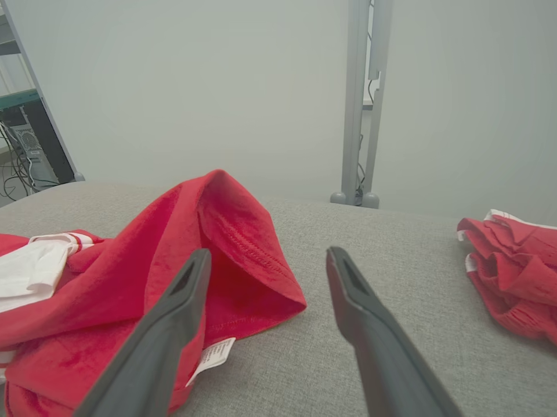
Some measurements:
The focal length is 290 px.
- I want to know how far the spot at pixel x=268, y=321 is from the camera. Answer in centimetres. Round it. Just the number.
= 21
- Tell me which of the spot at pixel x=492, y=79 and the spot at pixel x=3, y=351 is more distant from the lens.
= spot at pixel x=492, y=79
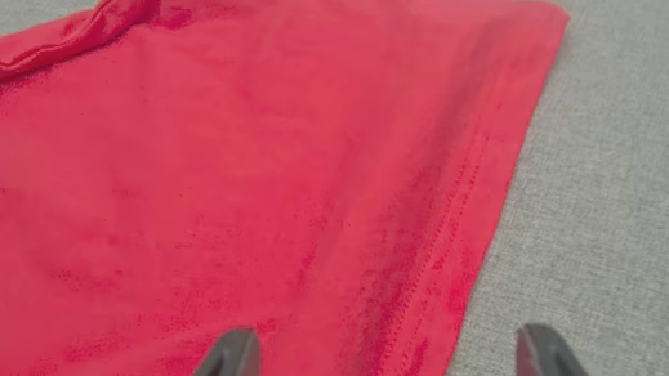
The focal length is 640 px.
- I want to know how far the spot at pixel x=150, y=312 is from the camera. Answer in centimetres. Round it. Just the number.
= 20
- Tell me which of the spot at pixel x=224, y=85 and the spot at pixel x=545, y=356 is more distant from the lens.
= spot at pixel x=224, y=85
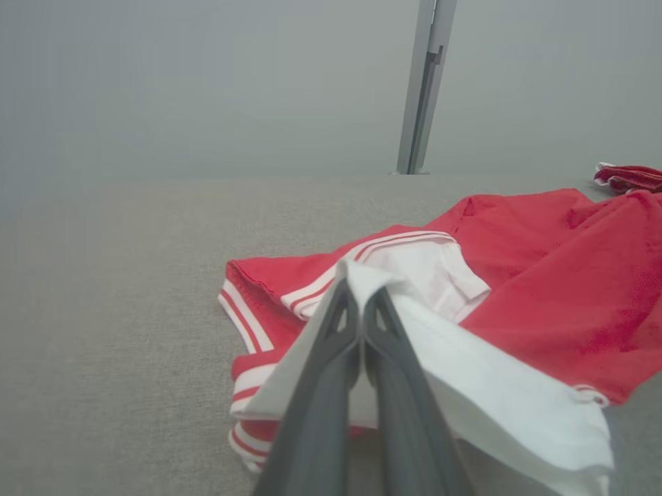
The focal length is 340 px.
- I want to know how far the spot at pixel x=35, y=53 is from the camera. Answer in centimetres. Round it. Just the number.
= 60
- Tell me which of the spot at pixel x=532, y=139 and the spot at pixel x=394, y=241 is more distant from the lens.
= spot at pixel x=532, y=139
